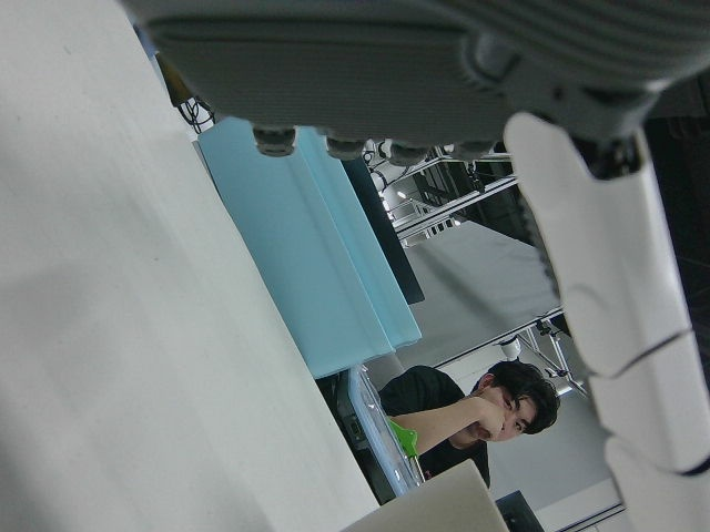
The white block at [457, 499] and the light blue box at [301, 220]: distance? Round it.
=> 36 centimetres
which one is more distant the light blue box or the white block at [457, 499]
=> the light blue box
